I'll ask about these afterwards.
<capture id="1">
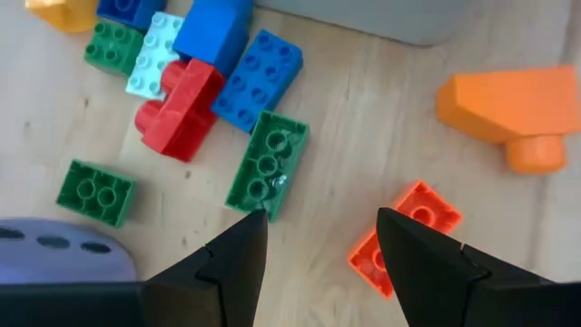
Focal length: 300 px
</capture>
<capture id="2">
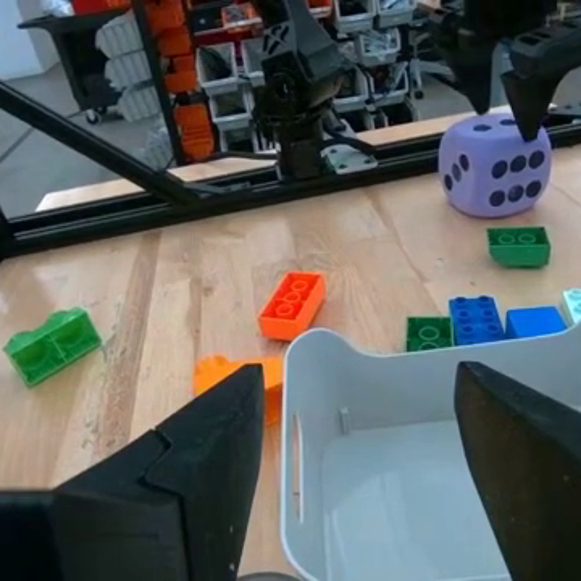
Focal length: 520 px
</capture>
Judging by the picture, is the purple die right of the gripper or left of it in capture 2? right
